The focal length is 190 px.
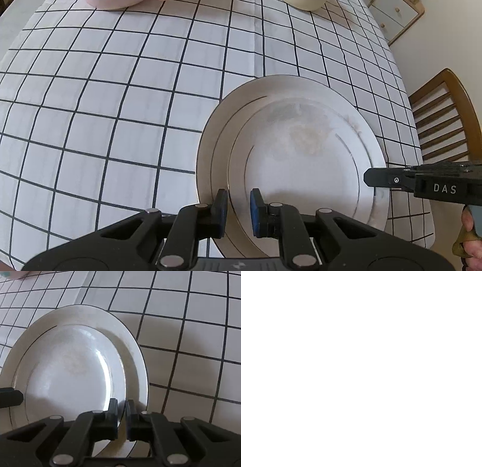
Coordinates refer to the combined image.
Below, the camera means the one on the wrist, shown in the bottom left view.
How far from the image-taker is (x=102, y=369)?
182 mm

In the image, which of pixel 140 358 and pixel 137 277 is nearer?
pixel 140 358

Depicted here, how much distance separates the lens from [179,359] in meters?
0.195

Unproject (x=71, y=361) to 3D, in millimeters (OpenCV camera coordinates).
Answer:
(-52, -8, 202)

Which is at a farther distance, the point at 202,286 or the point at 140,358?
the point at 202,286

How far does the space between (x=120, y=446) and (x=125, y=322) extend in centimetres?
14.6

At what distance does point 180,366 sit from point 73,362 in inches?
4.40

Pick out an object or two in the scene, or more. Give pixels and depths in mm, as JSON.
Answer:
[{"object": "small plate", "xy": [67, 378], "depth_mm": 199}, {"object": "large plate", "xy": [83, 313], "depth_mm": 195}]

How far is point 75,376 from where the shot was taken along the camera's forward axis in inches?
7.69

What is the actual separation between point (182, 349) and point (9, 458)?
0.184 metres

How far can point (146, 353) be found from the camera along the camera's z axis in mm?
211

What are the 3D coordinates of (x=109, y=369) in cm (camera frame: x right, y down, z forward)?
(-1.0, 0.0, 17.7)

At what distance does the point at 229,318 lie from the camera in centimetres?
18.5

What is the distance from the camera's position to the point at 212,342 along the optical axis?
186 mm

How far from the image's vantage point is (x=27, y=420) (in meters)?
0.202

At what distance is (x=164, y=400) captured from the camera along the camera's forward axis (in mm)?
190

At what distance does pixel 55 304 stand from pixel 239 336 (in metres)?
0.267

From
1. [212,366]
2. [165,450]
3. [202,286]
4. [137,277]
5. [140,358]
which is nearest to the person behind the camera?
[165,450]
